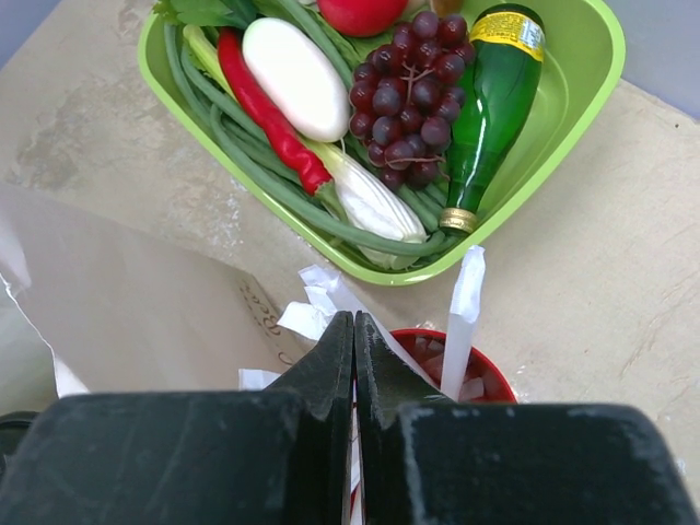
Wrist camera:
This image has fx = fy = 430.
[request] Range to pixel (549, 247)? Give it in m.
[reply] Maybe 0.36 meters.
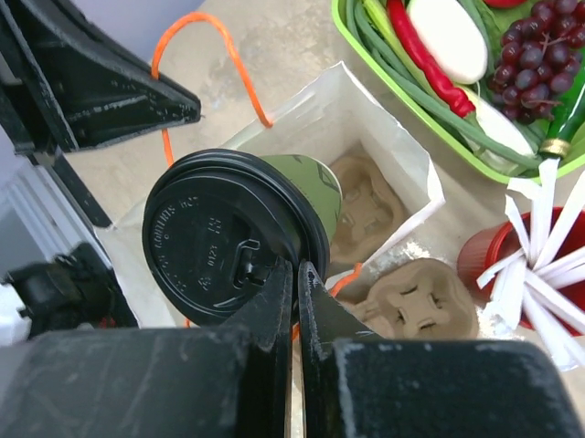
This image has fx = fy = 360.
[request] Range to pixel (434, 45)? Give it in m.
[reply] Maybe 0.42 meters.
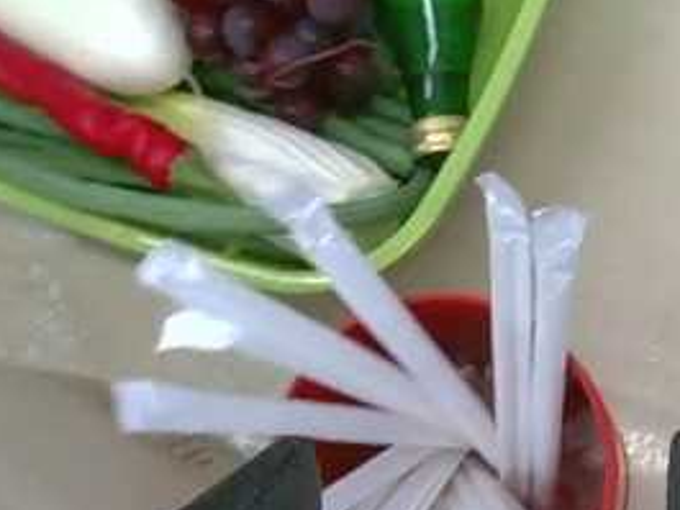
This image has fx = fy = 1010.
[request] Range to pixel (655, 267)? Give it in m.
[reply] Maybe 0.44 meters.
